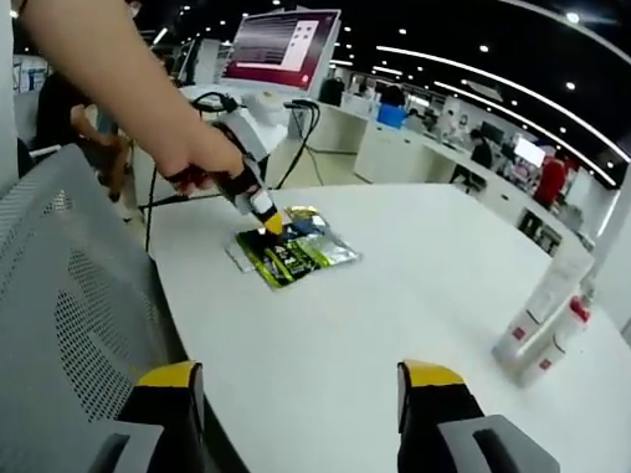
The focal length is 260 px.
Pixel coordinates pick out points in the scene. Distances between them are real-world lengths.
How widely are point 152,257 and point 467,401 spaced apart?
345mm

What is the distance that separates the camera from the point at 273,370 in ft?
0.69

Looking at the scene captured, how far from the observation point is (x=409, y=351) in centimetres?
26.3

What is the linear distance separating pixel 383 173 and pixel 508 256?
2439 millimetres

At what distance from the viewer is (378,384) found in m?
0.22

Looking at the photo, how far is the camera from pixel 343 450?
158 mm

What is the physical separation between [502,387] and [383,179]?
287.5 cm

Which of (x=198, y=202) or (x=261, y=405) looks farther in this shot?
(x=198, y=202)

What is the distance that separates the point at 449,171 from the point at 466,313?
10.780 ft

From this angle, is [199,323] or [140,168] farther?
[140,168]

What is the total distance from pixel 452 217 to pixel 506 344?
49.8 centimetres

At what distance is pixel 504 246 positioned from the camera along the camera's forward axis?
0.66m

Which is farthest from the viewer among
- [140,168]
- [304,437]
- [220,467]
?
[140,168]

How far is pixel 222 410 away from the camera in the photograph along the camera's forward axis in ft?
0.54

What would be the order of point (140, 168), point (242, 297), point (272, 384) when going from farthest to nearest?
point (140, 168) > point (242, 297) > point (272, 384)

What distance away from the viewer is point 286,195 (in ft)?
1.69

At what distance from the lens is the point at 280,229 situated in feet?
1.16

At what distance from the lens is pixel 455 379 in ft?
0.27

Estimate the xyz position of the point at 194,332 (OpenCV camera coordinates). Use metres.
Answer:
(-0.114, 0.090, 0.219)

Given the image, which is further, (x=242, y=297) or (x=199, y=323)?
(x=242, y=297)

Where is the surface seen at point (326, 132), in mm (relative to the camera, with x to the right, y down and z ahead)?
(167, -1518, 3618)

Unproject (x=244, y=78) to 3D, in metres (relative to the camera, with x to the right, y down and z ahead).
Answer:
(-0.186, -0.434, 0.605)

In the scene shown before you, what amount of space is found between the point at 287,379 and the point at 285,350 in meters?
0.03
